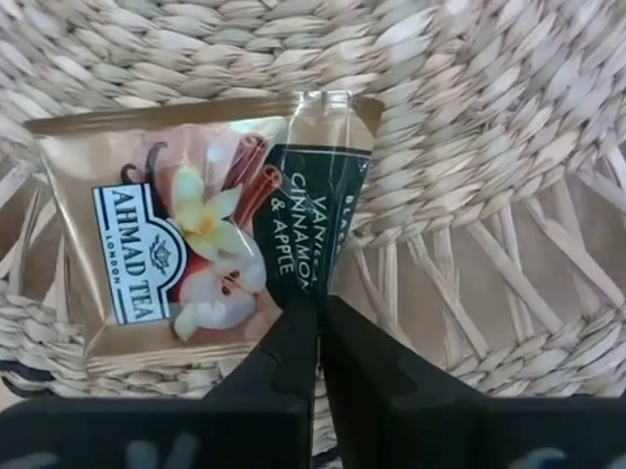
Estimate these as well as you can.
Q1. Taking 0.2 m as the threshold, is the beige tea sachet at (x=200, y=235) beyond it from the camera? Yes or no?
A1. No

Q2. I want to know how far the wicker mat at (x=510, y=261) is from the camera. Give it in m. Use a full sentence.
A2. The camera's distance to the wicker mat at (x=510, y=261) comes out to 0.128 m.

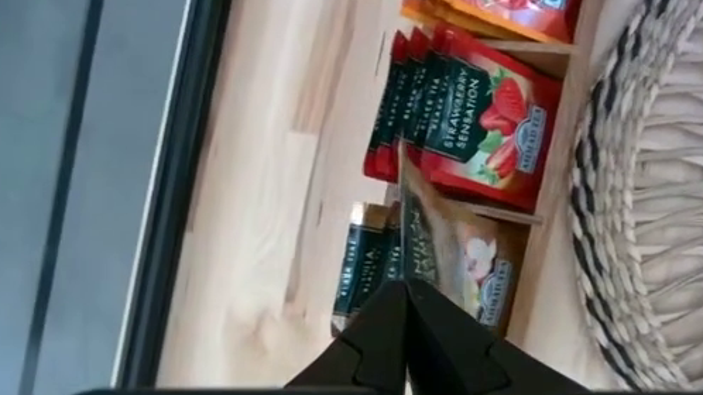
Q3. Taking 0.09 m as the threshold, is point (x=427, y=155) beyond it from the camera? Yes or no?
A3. Yes

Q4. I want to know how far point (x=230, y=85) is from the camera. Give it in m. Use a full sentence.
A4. The camera's distance to point (x=230, y=85) comes out to 0.329 m.

